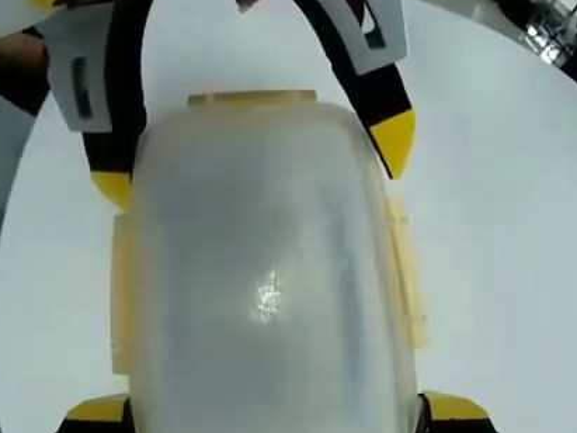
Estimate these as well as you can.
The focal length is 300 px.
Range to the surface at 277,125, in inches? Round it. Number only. 6
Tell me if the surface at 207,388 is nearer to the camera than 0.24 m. yep
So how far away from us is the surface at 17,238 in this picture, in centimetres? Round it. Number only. 16
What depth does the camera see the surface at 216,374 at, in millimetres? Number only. 102
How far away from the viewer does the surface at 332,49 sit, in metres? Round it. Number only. 0.09
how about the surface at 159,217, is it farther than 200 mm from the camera nope
